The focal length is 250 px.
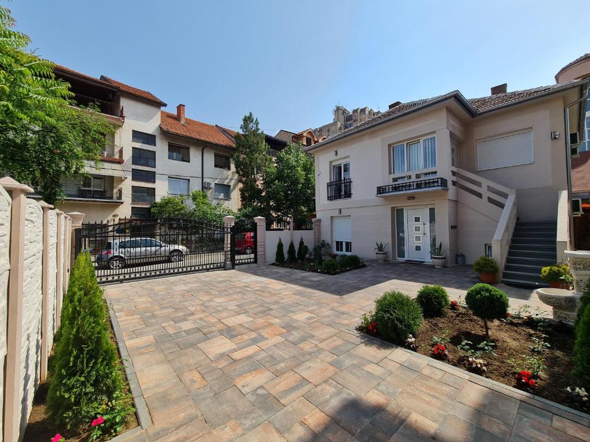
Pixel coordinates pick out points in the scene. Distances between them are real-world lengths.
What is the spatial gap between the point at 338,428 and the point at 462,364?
1853 millimetres

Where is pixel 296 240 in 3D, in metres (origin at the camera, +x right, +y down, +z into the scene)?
(0.07, 0.98, 12.59)

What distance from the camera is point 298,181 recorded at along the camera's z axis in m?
18.8

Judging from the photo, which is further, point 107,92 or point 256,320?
point 107,92

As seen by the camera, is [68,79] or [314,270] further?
[68,79]

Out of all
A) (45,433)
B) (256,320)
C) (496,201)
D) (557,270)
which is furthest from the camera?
(496,201)

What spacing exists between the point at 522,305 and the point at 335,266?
16.4 feet

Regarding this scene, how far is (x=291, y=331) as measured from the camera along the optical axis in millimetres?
3973

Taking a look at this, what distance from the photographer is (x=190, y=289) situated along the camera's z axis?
691 cm

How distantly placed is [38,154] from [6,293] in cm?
954

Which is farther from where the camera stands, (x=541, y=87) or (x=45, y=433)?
(x=541, y=87)

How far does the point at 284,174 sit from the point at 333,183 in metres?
6.27

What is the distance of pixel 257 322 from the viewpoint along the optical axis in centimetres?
442

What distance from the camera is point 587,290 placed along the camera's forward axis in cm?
287

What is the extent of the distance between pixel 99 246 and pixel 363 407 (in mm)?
9646

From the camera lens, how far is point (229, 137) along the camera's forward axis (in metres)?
25.8

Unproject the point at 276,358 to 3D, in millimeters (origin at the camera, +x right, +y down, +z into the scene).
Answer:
(-234, 1775, 3193)

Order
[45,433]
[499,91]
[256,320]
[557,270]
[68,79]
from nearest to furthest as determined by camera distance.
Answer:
[45,433], [256,320], [557,270], [499,91], [68,79]

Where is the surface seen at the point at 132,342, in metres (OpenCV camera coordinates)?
(-2.47, 1.84, 3.75)

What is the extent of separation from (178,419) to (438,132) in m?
10.9

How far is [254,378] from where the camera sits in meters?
2.77

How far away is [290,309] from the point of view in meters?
5.02

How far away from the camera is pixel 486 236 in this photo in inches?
351
